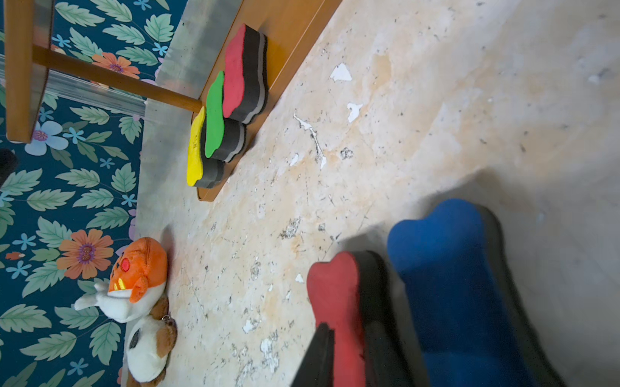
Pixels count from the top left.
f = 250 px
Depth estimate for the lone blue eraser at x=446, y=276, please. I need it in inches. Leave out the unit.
2.8

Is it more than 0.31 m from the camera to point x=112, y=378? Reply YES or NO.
YES

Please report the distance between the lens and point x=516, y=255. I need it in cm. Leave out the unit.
7.9

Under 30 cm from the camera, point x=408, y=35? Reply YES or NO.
YES

